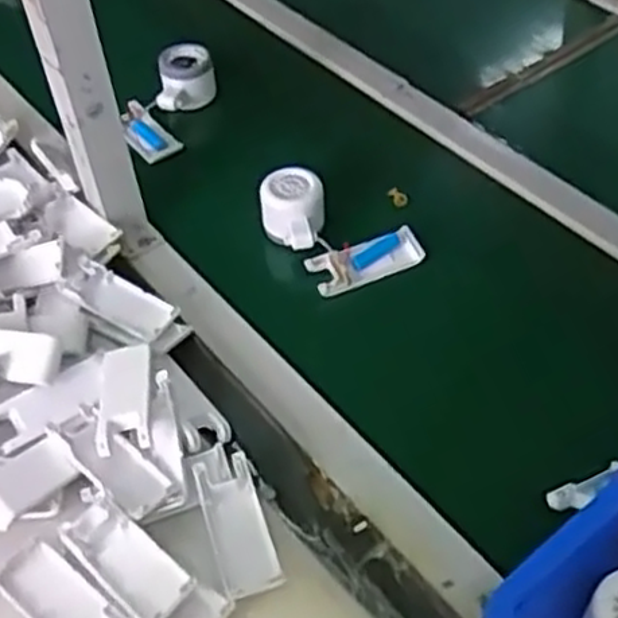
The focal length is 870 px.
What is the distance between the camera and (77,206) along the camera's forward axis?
83.5 cm

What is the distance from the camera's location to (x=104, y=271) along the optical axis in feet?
2.457

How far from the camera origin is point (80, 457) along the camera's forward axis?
24.61 inches

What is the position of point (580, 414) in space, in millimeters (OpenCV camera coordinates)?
(252, 97, 806)

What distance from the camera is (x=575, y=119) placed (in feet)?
3.431

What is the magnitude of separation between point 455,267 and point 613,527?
300mm

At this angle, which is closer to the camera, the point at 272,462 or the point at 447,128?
the point at 272,462

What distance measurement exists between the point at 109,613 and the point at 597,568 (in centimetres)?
30.7

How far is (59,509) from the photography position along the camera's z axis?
2.067ft

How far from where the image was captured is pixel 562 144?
1.062 m

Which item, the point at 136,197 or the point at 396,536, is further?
the point at 136,197

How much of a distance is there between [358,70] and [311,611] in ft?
2.034

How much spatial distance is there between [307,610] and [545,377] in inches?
13.35

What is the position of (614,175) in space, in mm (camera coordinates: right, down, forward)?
(379, -165, 1054)

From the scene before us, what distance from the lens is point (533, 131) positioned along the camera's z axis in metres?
1.064

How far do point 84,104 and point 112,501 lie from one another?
1.064 ft

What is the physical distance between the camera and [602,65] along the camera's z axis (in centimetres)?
102.0

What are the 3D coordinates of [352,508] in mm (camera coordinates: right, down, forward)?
(31, 141, 627)

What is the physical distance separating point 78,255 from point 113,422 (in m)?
0.185

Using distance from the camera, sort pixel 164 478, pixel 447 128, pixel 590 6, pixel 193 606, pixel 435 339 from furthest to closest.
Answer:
pixel 590 6, pixel 447 128, pixel 435 339, pixel 164 478, pixel 193 606

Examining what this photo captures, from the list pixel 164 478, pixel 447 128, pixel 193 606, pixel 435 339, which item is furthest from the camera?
pixel 447 128

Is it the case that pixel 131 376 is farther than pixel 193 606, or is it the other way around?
pixel 131 376

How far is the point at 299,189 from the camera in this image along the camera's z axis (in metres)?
0.777
